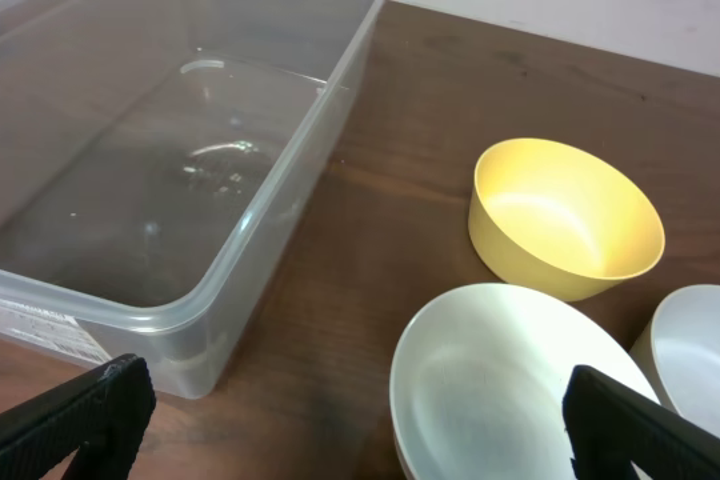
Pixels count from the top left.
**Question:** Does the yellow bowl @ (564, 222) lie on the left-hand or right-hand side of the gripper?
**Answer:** right

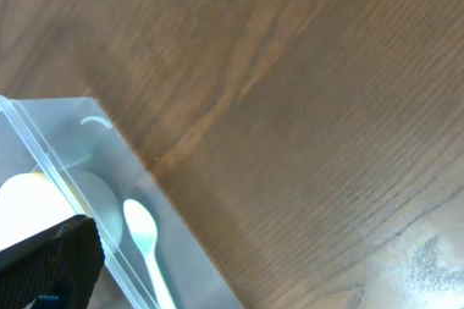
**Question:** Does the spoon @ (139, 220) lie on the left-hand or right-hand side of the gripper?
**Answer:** left

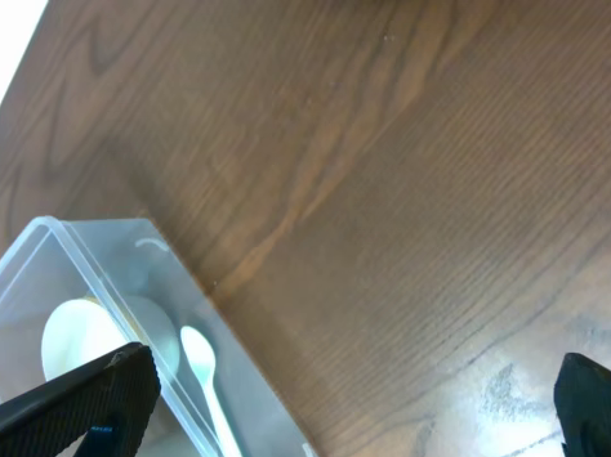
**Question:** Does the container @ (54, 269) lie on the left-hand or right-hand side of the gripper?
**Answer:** left

